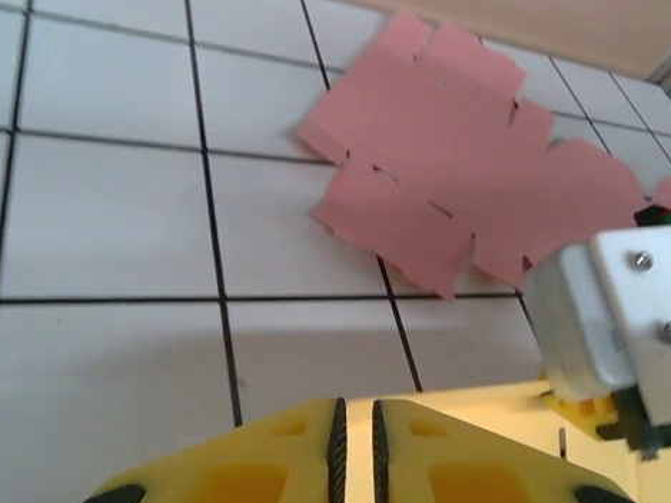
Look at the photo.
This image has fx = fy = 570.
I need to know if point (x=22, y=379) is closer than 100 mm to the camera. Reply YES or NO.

NO

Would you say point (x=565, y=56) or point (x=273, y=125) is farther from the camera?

Point (x=565, y=56)

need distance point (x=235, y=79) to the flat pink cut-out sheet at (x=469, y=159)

187 mm

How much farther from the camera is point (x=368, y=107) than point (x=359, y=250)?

76 mm

